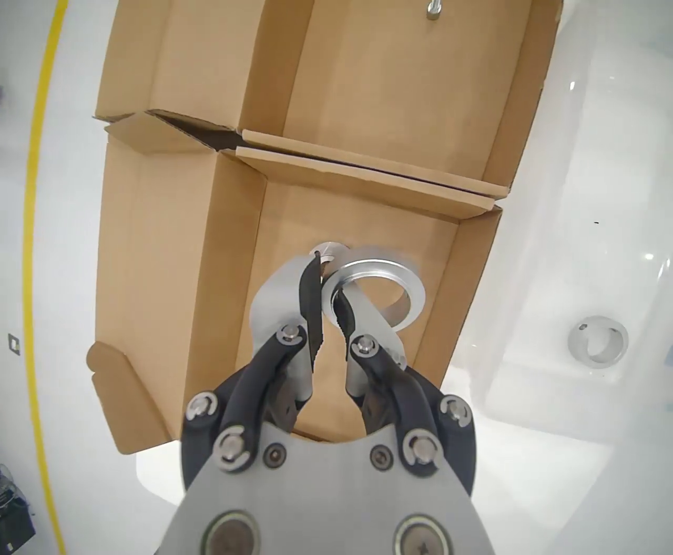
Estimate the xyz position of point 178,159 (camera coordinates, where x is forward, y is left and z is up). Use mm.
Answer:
(251, 153, 124)

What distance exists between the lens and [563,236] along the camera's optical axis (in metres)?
0.224

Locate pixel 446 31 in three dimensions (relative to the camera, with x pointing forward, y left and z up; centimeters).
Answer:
(21.4, -10.9, 23.0)

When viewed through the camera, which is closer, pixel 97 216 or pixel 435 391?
pixel 435 391

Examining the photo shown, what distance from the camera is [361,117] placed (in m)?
0.242

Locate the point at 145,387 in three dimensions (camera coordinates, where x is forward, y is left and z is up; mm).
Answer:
(330, 248, -144)

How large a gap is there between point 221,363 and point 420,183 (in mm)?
278

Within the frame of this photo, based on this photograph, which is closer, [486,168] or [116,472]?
[486,168]

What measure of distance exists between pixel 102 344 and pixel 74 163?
0.961 ft

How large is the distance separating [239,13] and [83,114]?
1.111ft

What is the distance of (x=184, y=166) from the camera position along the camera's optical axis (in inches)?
9.59

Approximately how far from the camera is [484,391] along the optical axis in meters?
0.259

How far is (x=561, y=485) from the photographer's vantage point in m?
0.264

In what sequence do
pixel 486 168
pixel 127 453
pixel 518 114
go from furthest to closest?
pixel 127 453 > pixel 486 168 > pixel 518 114

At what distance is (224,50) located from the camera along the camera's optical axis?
8.19 inches

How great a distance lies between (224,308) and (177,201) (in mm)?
120

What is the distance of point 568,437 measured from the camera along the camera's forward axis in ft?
0.827

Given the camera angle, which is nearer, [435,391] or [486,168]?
[435,391]

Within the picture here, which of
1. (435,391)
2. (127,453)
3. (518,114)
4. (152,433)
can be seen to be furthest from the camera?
(152,433)

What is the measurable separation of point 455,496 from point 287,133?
294mm

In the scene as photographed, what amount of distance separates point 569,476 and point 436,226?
33.0 cm

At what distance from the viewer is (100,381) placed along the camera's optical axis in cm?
33.3

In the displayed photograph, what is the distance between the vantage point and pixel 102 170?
1.175 ft
